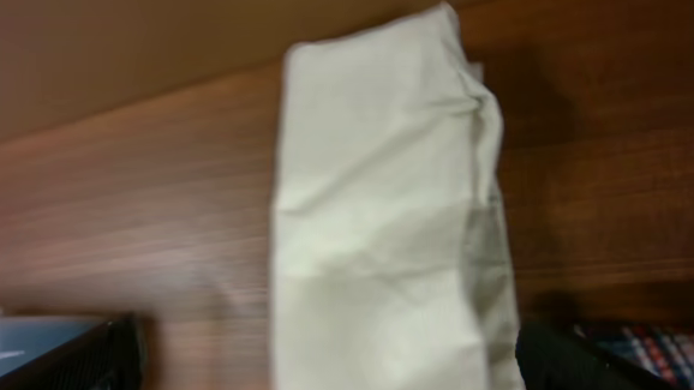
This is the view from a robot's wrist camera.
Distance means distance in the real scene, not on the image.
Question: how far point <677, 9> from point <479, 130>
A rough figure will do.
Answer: 18 cm.

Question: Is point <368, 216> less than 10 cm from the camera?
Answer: No.

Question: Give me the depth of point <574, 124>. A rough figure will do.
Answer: 29 cm.

